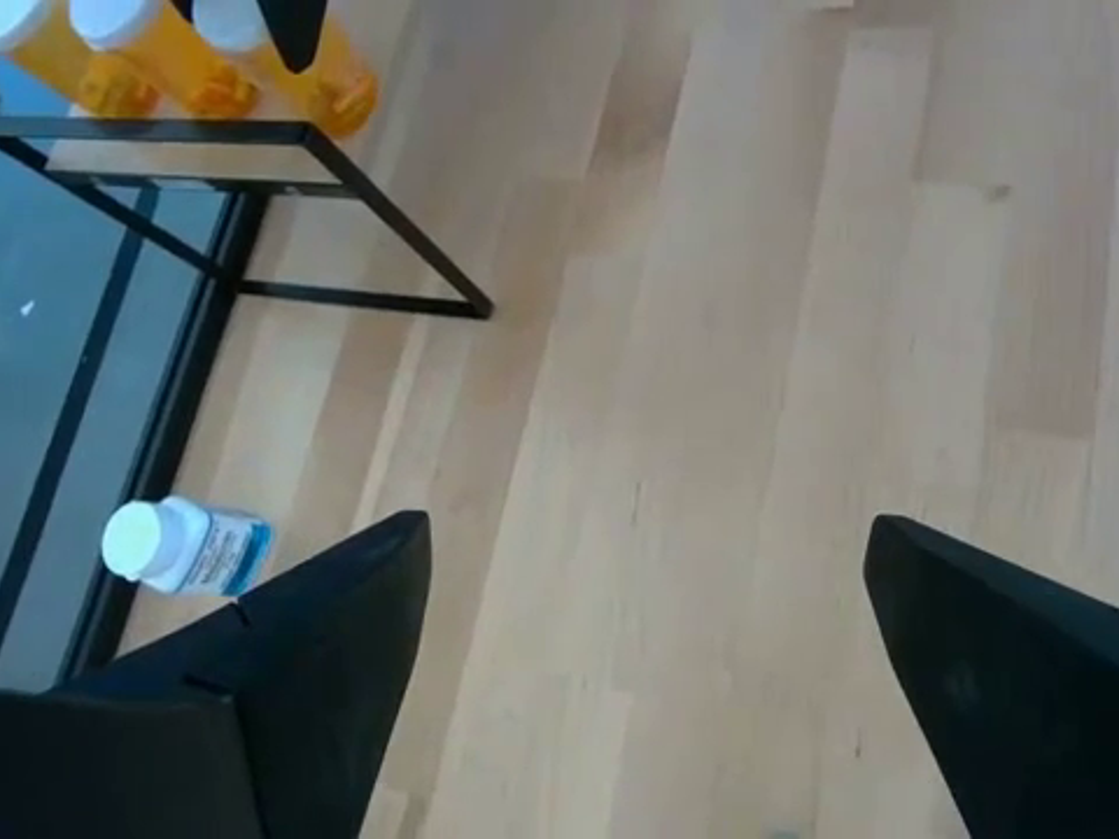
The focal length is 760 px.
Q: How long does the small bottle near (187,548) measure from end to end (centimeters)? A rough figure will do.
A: About 9 cm.
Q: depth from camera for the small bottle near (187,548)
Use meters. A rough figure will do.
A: About 0.41 m.
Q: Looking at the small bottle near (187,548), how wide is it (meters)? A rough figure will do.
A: About 0.05 m.
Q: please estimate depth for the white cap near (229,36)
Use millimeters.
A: About 283 mm.
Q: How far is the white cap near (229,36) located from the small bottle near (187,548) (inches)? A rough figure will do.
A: About 10 in.
